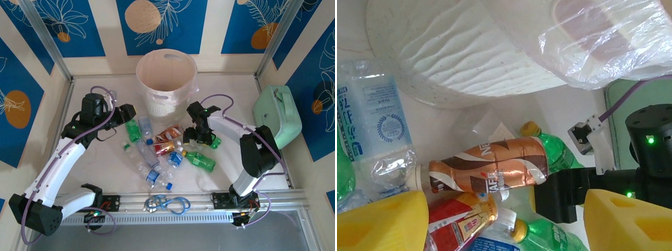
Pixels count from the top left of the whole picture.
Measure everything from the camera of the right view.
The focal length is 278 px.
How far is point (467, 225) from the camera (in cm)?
30.9
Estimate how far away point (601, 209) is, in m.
0.08
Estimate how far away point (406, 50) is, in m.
0.28
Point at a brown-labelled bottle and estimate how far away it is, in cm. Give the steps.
Pixel: (490, 172)
Endpoints: (430, 178), (546, 157)
Size in the image = √((546 − 430)² + (178 − 157)²) = 118 px
Real size ≈ 13.5 cm
Distance = focal length × real size ÷ size in the image = 278 × 13.5 ÷ 118 = 31.8 cm
